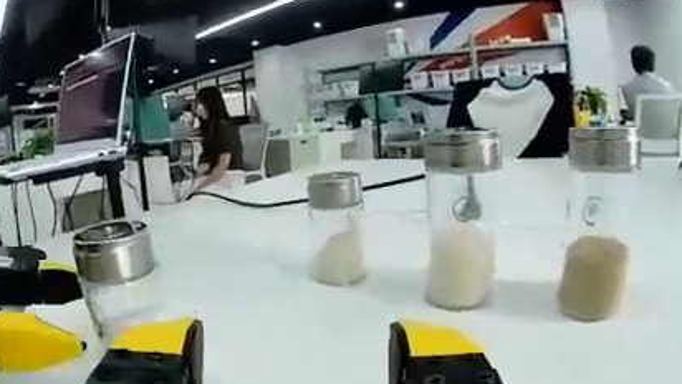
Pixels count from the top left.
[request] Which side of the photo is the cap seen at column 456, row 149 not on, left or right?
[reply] Left.
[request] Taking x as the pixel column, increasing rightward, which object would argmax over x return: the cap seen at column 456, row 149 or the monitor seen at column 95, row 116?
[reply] The cap.
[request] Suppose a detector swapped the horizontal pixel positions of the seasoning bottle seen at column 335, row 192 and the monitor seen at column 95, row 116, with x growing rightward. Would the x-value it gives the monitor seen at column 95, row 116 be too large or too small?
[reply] Too large.
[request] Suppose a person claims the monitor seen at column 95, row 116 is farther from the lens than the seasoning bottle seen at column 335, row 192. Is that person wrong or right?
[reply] Right.
